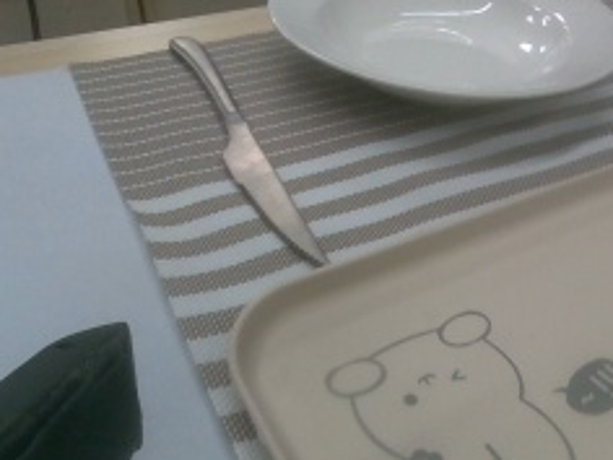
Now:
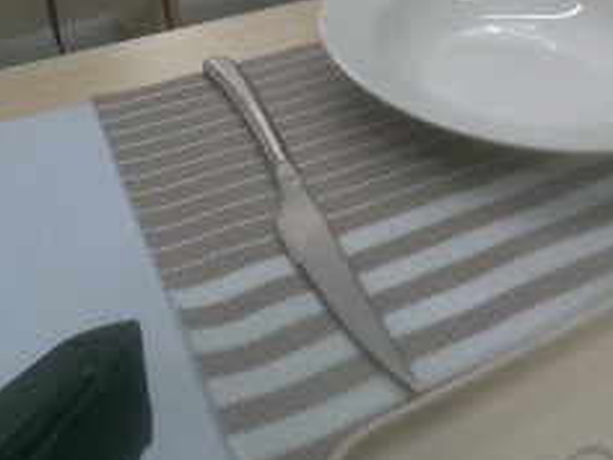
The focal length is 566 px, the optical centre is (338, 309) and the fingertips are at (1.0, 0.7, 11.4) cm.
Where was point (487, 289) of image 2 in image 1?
[398, 206]
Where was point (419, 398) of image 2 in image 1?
[327, 266]
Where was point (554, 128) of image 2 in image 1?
[455, 83]
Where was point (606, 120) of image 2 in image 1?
[505, 83]
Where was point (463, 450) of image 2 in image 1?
[363, 310]
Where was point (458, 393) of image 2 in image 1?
[361, 266]
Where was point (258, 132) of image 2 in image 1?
[212, 92]
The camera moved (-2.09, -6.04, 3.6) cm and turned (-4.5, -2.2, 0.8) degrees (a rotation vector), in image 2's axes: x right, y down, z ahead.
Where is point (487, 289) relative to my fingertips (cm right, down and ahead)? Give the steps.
Match in image 1: (398, 206)
Lens distortion: small
Corrected for the turn = (398, 206) rotated by (4.5, 2.2, -0.8) degrees = (420, 158)
Disparity in y = 158 − 289 = -131 px
Pixels from centre = 158 − 309 = -151 px
Depth = (focal length × move down − pixels from centre × move ahead) ÷ disparity = (566 × (-6.04) − (-151) × 3.6) ÷ (-131) = (-3418.64 − (-543.6)) ÷ (-131) = -2875.04 ÷ (-131) = 21.9 cm
Right of the camera = (x − centre x) × depth ÷ focal length = (487 − 338) × 21.9 ÷ 566 = 5.8 cm
Down from the camera = (y − centre y) × depth ÷ focal length = (289 − 309) × 21.9 ÷ 566 = -0.8 cm
Offset = (right, down, depth) − fingertips = (5.8, -0.8, 21.9) − (1.0, 0.7, 11.4) = (4.8, -1.5, 10.5) cm
Between the fingers? no
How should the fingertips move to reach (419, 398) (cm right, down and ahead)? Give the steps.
Match in image 1: (327, 266)
Lens distortion: small
Corrected for the turn = (327, 266) rotated by (4.5, 2.2, -0.8) degrees = (348, 221)
Disparity in y = 221 − 398 = -177 px
Pixels from centre = 221 − 309 = -88 px
Depth = (focal length × move down − pixels from centre × move ahead) ÷ disparity = (566 × (-6.04) − (-88) × 3.6) ÷ (-177) = (-3418.64 − (-316.8)) ÷ (-177) = -3101.84 ÷ (-177) = 17.5 cm
Right of the camera = (x − centre x) × depth ÷ focal length = (419 − 338) × 17.5 ÷ 566 = 2.5 cm
Down from the camera = (y − centre y) × depth ÷ focal length = (398 − 309) × 17.5 ÷ 566 = 2.8 cm
Offset = (right, down, depth) − fingertips = (2.5, 2.8, 17.5) − (1.0, 0.7, 11.4) = (1.5, 2.1, 6.1) cm
Between the fingers? no
